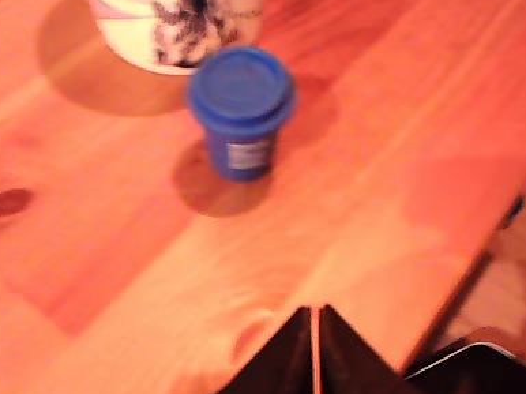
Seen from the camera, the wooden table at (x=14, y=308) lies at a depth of 19.7cm.
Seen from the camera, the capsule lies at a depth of 19.7cm.
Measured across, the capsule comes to 3.3cm.
